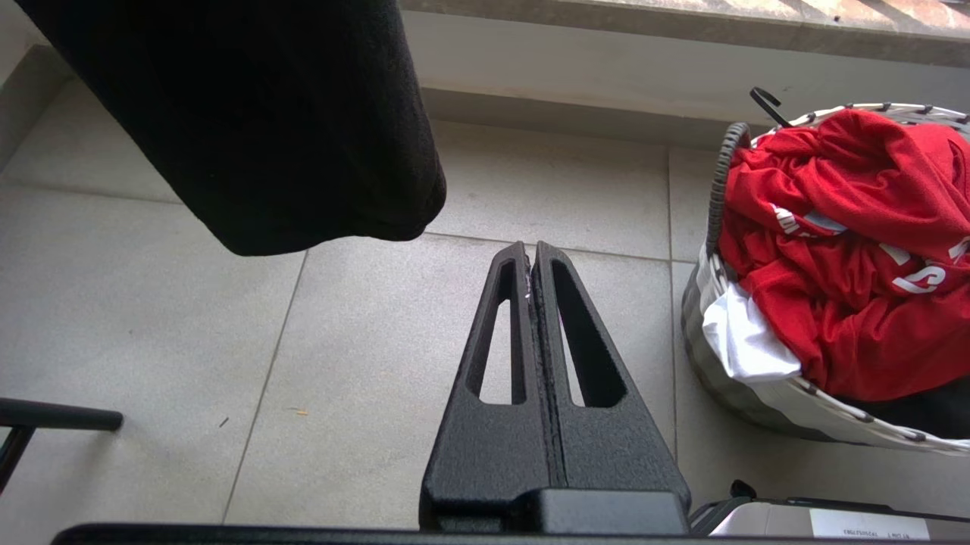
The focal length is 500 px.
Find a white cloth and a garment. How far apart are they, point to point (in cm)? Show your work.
White cloth: at (759, 360), depth ≈ 39.1 cm
Garment: at (846, 233), depth ≈ 37.5 cm
Difference in the image plane ≈ 11.6 cm
Depth difference = 39.1 - 37.5 = 1.6 cm
Straight-line distance = sqrt(difference in the image plane^2 + depth difference^2) = sqrt(11.6^2 + 1.6^2) = 11.7 cm
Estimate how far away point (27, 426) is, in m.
0.561
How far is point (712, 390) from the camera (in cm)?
63.2
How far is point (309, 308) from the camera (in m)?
0.758
